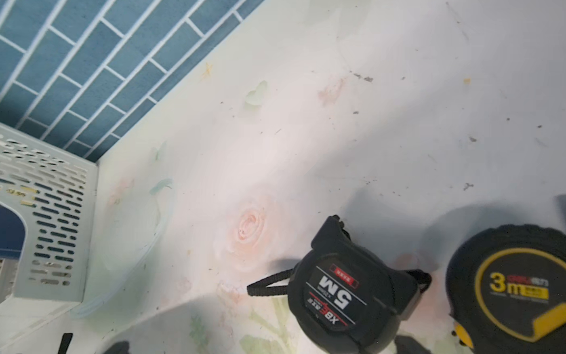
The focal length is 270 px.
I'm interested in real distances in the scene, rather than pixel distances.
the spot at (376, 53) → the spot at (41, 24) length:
455mm
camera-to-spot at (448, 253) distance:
185mm
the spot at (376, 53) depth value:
275mm
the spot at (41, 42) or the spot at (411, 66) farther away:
The spot at (41, 42)
